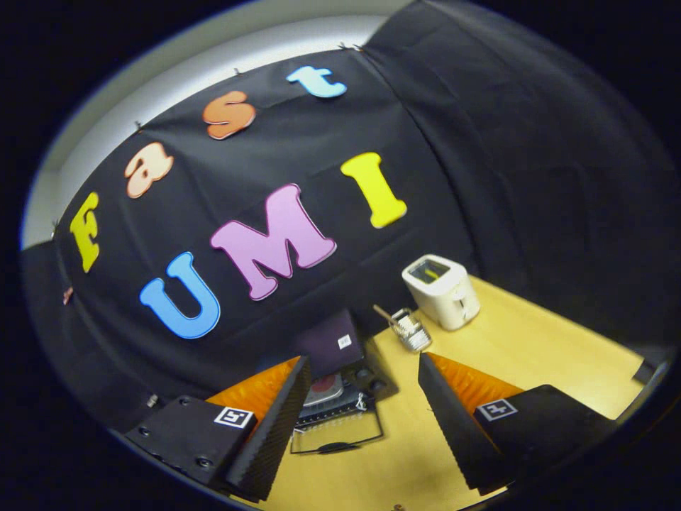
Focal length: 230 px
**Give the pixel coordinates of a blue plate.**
The camera can't see the blue plate from here.

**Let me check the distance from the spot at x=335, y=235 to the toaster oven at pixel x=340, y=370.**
About 20.3 in.

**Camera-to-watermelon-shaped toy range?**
I can't find the watermelon-shaped toy in this picture.

